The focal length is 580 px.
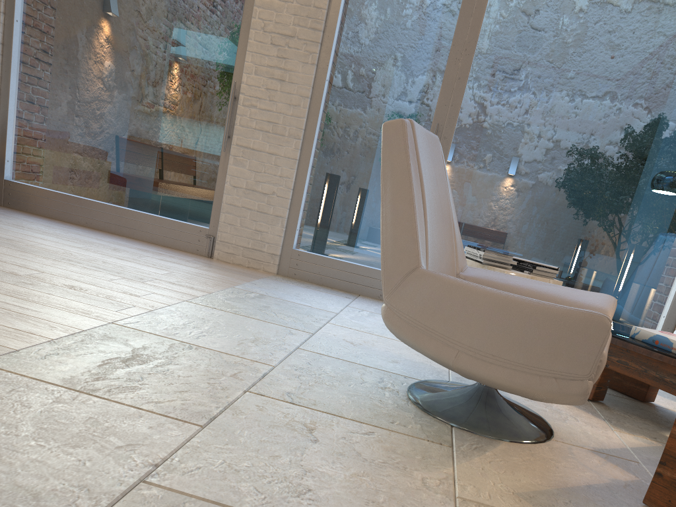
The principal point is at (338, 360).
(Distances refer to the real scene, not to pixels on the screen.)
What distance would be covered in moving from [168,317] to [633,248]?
11.1 feet

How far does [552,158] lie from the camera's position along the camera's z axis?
4144mm

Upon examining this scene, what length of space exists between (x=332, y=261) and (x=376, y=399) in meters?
2.57

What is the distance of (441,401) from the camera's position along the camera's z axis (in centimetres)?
216

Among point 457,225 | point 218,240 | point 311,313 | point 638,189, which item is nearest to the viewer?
point 457,225

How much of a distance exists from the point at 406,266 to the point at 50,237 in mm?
3015

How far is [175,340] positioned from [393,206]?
992 mm

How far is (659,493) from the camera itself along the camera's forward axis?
5.52 ft

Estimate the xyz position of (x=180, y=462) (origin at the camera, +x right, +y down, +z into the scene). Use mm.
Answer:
(-371, 240, 1357)

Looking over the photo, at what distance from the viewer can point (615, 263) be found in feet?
13.9

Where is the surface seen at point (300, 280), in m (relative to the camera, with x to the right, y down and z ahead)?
(-0.30, -0.63, 4.57)

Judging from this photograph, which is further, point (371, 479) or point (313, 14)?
point (313, 14)

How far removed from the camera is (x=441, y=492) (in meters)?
1.51

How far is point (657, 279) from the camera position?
4.20 m

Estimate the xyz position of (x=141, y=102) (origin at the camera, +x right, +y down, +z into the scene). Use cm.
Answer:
(-156, -205, 457)

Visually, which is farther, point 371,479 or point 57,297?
point 57,297

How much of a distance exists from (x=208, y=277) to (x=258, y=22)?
1.97 m

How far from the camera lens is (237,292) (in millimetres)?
3547

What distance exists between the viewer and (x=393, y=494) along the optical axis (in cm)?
144

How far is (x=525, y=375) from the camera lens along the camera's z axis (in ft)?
5.52

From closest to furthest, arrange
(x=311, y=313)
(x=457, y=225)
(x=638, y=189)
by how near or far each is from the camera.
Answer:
(x=457, y=225)
(x=311, y=313)
(x=638, y=189)

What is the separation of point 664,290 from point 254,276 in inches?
118

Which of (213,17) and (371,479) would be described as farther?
(213,17)
